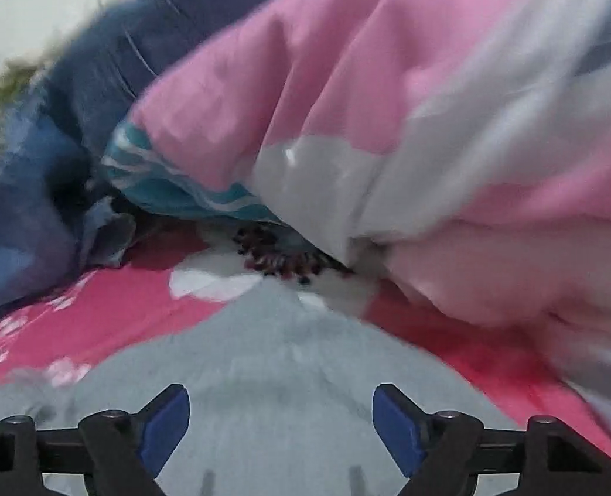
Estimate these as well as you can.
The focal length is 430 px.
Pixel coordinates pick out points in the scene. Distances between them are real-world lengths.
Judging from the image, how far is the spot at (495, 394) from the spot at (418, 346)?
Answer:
6.1 centimetres.
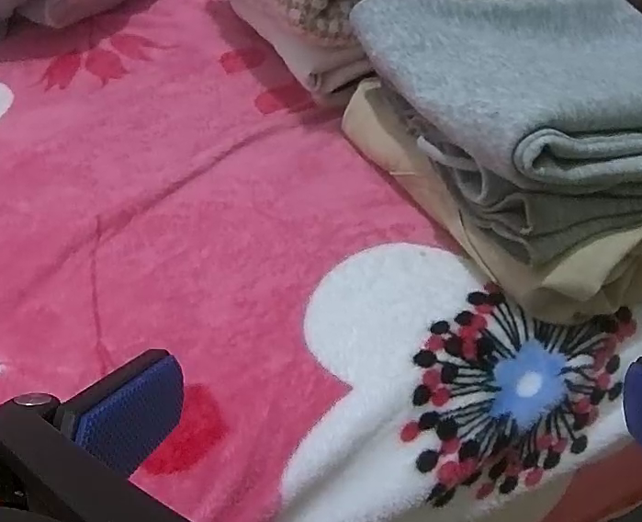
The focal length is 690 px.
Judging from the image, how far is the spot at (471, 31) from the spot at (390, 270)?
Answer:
17.7 centimetres.
